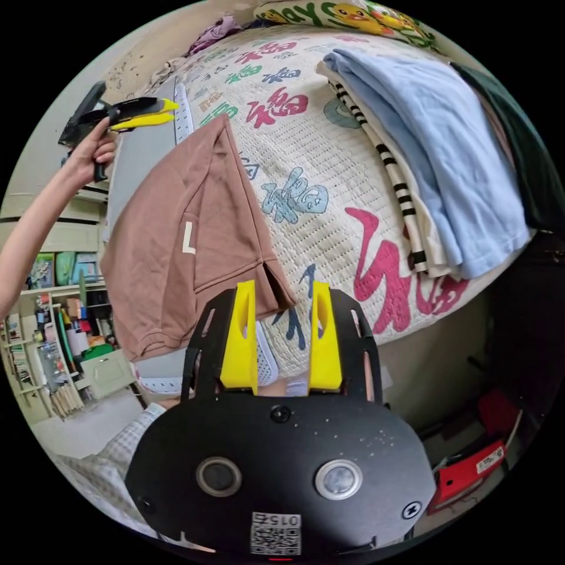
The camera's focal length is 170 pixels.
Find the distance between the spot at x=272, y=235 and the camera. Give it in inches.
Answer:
10.0 inches
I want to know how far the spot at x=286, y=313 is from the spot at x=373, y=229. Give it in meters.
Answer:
0.179 meters
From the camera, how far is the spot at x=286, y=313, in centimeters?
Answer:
25.8 centimeters
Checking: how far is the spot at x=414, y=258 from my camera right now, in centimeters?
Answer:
18.9 centimeters
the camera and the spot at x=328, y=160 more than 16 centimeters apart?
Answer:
yes
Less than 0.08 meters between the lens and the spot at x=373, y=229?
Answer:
no
